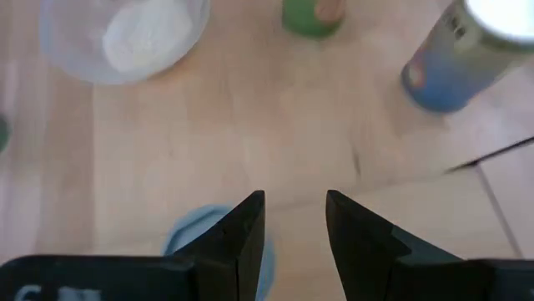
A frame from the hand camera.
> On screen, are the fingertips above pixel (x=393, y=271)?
Yes.
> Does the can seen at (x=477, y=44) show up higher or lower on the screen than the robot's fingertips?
Higher.
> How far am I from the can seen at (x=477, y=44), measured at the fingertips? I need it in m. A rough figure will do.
0.17 meters.
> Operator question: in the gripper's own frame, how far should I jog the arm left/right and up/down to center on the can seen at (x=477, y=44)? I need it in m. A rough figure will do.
Right by 0.12 meters, then up by 0.06 meters.
